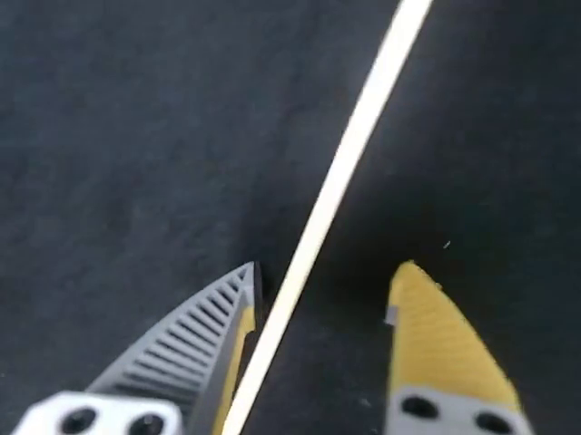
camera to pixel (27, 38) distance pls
That's 3.8 in.
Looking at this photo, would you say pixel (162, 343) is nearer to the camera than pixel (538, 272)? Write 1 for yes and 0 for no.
1
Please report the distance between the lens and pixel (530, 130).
Maybe 4.2 in.
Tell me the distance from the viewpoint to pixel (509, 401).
Its depth is about 3.1 in.
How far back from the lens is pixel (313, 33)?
Estimated at 3.8 in.
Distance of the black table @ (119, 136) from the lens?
Roughly 4.1 in.
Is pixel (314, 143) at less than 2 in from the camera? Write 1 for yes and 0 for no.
0
